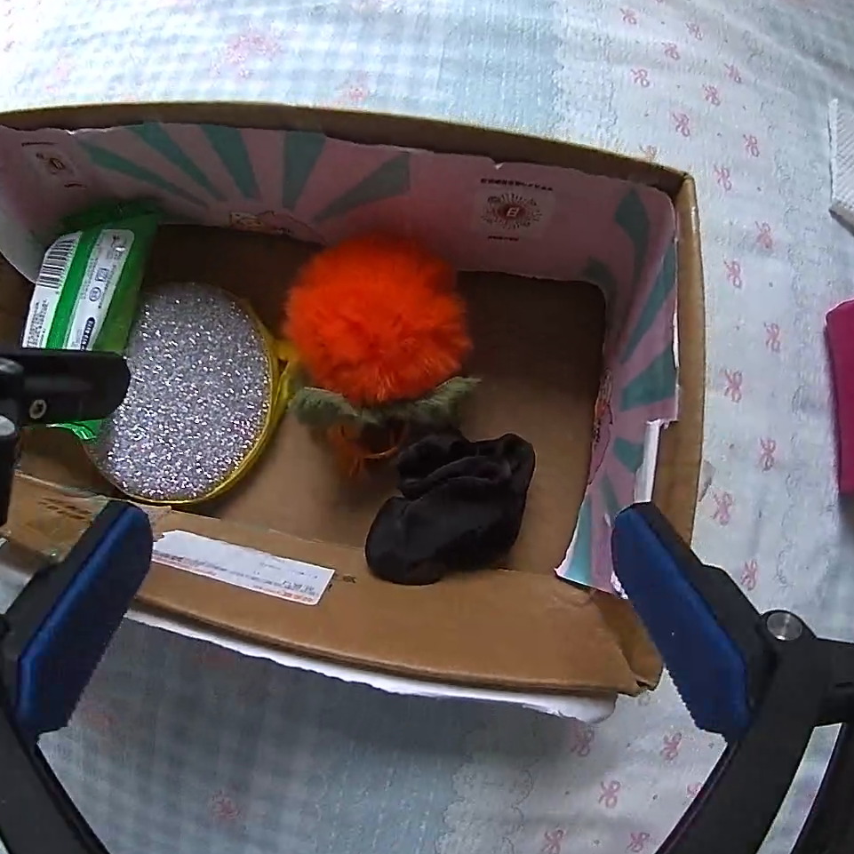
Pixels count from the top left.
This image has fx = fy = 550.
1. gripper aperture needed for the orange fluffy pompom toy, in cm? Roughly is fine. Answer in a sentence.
Measured across, the orange fluffy pompom toy comes to 7 cm.
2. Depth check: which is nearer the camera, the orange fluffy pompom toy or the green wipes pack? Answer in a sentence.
Of the green wipes pack and the orange fluffy pompom toy, the one nearer the lens is the orange fluffy pompom toy.
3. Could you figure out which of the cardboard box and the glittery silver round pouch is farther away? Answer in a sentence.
In terms of distance to the camera, between the cardboard box and the glittery silver round pouch the larger belongs to the glittery silver round pouch.
